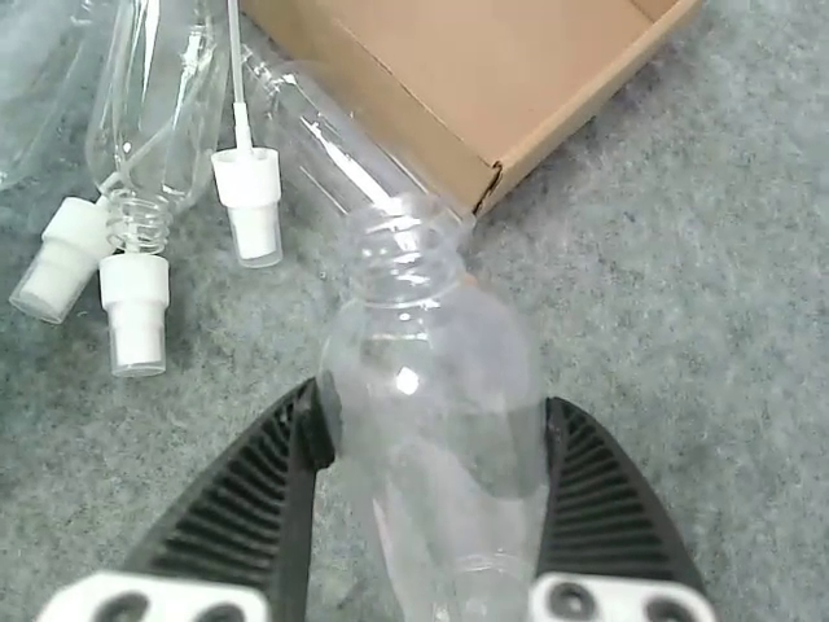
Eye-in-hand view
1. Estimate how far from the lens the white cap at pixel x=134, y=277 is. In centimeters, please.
20.7 cm.
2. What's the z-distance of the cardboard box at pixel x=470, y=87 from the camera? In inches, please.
10.9 in.
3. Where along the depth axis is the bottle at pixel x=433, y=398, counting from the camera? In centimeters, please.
12.1 cm.
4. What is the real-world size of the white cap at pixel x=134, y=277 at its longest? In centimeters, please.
4.4 cm.
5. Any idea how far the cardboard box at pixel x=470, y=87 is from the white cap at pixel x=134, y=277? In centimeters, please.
17.0 cm.
